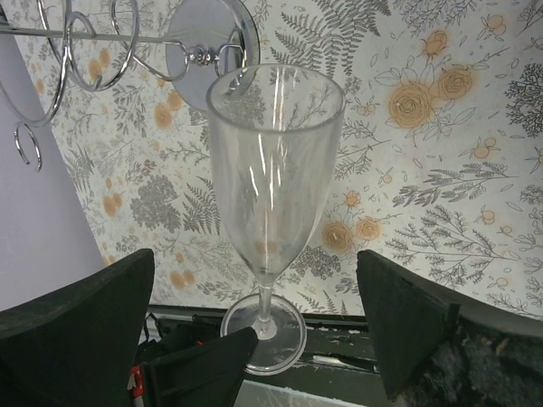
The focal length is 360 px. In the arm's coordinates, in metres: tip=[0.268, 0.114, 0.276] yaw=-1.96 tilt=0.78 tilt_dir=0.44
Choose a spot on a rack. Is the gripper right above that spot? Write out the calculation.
Rack: pixel (228, 47)
Where the gripper would land: (418, 150)
Error right in the image ≈ -0.228 m
Error up in the image ≈ 0.100 m
Image right, in the arm's axes = (cos(yaw), sin(yaw)) = (cos(-1.96), sin(-1.96)) = (-0.379, -0.925)
Image up, in the arm's axes = (-sin(yaw), cos(yaw)) = (0.925, -0.379)
Move = error right × image right + error up × image up = -0.228 × (-0.379, -0.925) + 0.100 × (0.925, -0.379) = (0.179, 0.173) m
New position = tip + move = (0.268, 0.114) + (0.179, 0.173) = (0.447, 0.287) m
Length of the move = √(0.179² + 0.173²) = 0.249 m
Lined up (within 0.02 m)? 0.249 ≥ 0.02, so no
